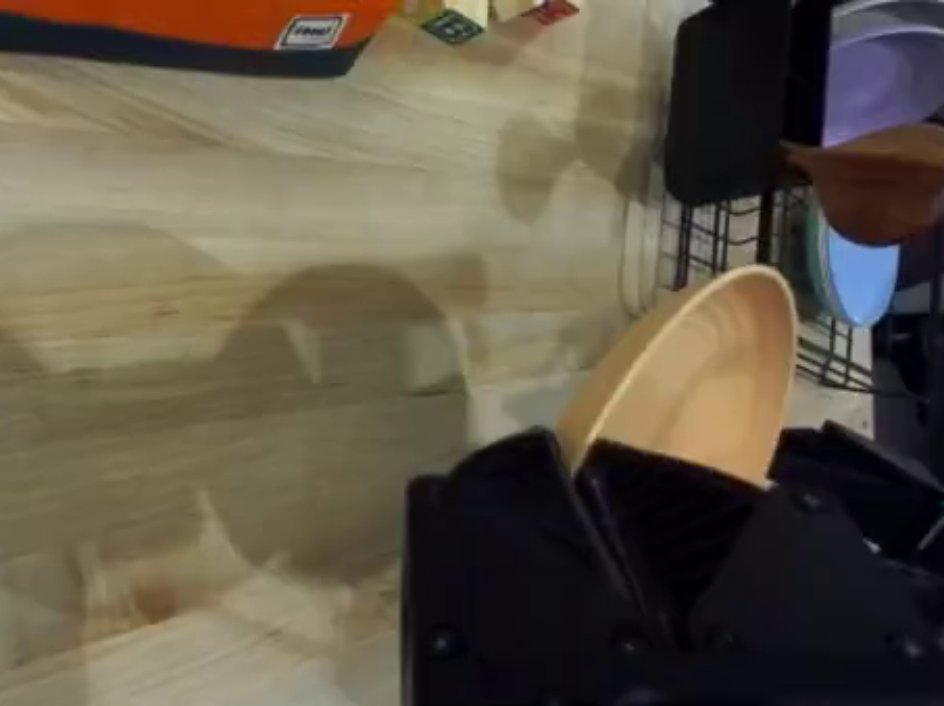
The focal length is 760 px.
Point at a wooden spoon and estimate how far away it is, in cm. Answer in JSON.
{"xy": [888, 178], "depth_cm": 41.8}
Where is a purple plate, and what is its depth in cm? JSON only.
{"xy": [903, 63], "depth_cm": 64.0}
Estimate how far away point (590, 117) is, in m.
0.573
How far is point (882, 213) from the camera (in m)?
0.422
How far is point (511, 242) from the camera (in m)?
0.517
